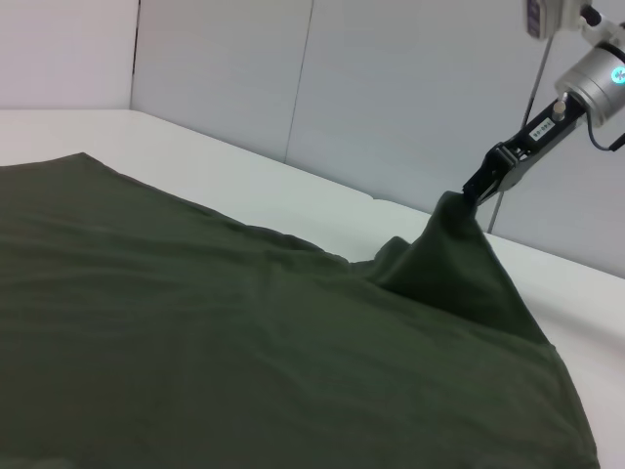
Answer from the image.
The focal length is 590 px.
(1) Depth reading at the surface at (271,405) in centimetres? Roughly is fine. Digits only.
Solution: 39
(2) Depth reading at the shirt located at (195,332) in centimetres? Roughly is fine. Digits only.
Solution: 45
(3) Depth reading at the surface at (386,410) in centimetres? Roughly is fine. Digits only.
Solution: 40
